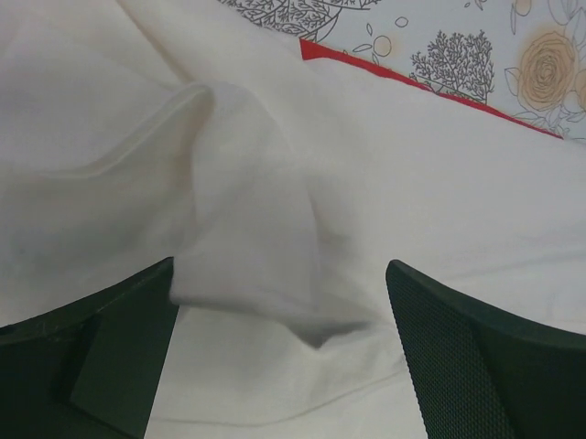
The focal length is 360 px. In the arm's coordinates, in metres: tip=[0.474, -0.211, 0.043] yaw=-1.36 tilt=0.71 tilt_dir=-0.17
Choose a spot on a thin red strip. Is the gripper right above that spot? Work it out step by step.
Thin red strip: pixel (312, 50)
Where the gripper would land: (276, 259)
Error right in the image ~ 0.019 m
Error up in the image ~ 0.088 m
Image right, in the arm's axes = (cos(yaw), sin(yaw)) = (cos(-1.36), sin(-1.36)) = (0.209, -0.978)
Image up, in the arm's axes = (-sin(yaw), cos(yaw)) = (0.978, 0.209)
Move = error right * image right + error up * image up = 0.019 * (0.209, -0.978) + 0.088 * (0.978, 0.209) = (0.090, 0.000) m
Goal = tip + move = (0.474, -0.211) + (0.090, 0.000) = (0.564, -0.211) m
Length of the move = sqrt(0.090**2 + 0.000**2) = 0.090 m
Lined up (within 0.02 m)? 0.090 >= 0.02, so no
